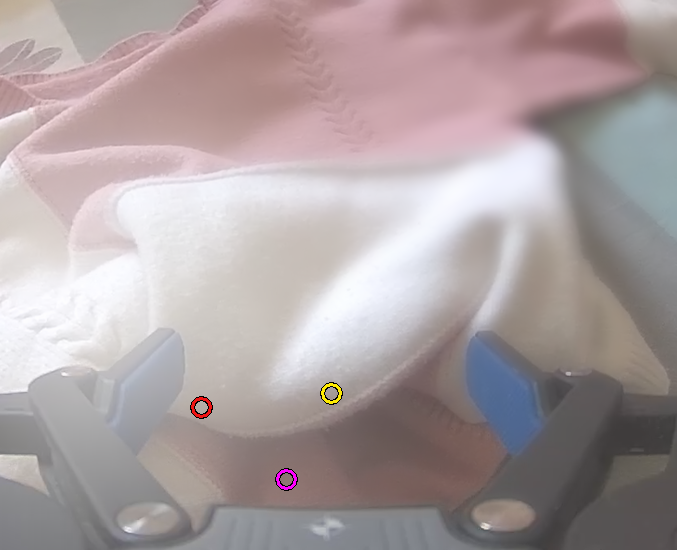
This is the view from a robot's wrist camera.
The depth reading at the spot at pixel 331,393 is 7.0in.
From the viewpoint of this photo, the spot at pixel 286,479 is 7.6in away.
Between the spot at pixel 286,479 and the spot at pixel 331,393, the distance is 1.6in.
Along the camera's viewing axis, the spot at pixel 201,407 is 7.1in out.
